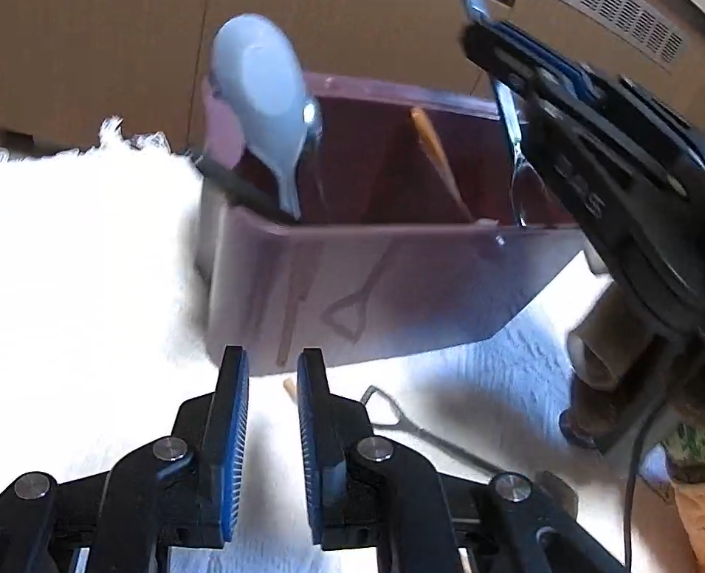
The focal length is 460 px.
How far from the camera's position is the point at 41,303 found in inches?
7.15

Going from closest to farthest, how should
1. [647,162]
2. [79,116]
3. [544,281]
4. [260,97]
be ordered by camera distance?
[647,162] → [260,97] → [544,281] → [79,116]

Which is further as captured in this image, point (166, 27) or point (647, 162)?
point (166, 27)

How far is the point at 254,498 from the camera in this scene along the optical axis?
6.78 inches

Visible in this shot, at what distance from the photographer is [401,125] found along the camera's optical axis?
20.0 cm

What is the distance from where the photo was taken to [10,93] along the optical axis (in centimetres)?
66.9

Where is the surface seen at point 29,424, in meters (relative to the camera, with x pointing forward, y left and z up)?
(0.150, 0.132, -0.063)

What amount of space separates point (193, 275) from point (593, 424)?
0.21 m

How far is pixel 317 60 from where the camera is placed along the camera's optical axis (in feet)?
2.11

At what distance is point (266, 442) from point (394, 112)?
157mm

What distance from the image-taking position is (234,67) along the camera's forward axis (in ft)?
0.48

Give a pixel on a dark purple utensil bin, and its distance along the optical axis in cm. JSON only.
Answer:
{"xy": [389, 273], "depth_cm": 16.0}

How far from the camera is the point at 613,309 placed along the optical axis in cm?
15.9

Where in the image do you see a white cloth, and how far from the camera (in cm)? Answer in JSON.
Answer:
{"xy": [20, 317], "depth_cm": 17.3}

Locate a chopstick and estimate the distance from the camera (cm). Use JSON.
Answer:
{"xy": [441, 162], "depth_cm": 19.1}

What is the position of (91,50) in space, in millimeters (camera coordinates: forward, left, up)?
(616, 442, 409)

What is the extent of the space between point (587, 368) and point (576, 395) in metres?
0.03

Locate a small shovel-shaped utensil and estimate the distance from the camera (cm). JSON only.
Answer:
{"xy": [418, 432], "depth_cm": 21.6}

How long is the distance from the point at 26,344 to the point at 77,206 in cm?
9.1

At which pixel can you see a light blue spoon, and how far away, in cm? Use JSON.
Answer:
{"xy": [263, 96], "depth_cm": 15.1}

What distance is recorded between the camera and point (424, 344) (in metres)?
0.24

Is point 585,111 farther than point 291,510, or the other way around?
point 291,510
